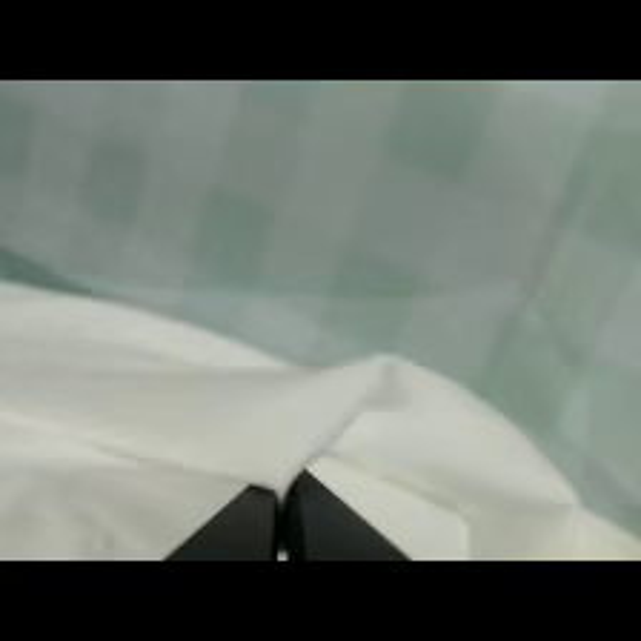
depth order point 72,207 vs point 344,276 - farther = point 72,207
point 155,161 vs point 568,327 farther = point 155,161
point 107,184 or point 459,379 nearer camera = point 459,379
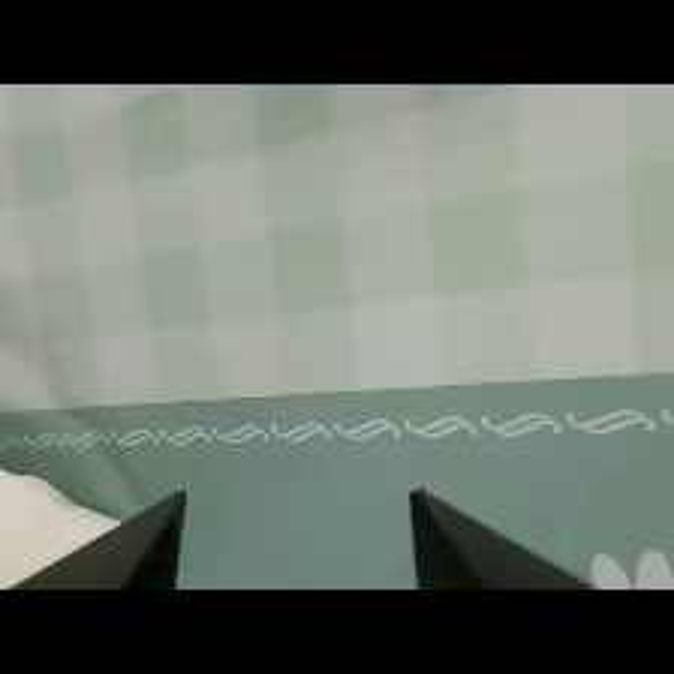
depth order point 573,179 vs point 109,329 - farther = point 109,329
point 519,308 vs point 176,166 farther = point 176,166
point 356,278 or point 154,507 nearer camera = point 154,507
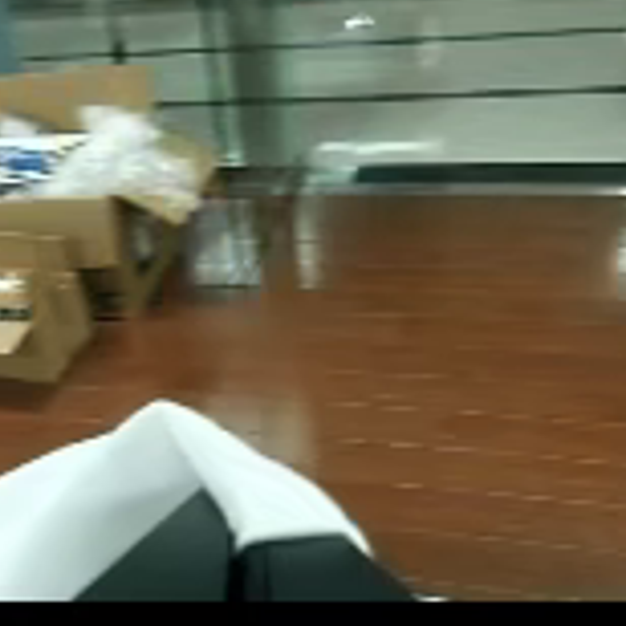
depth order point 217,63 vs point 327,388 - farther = point 217,63
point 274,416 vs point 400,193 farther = point 400,193
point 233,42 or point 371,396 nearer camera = point 371,396
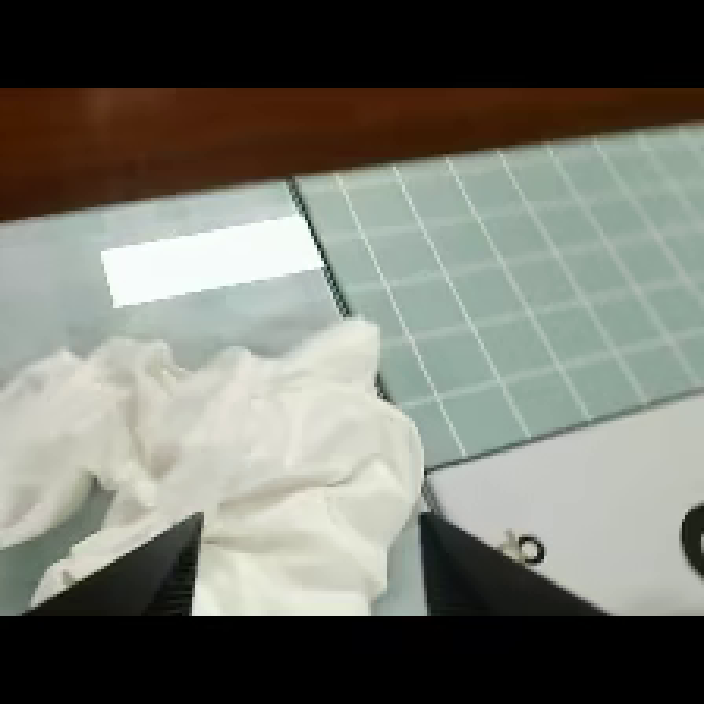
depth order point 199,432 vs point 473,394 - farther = point 473,394
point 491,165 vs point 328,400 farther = point 491,165
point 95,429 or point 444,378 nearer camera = point 95,429
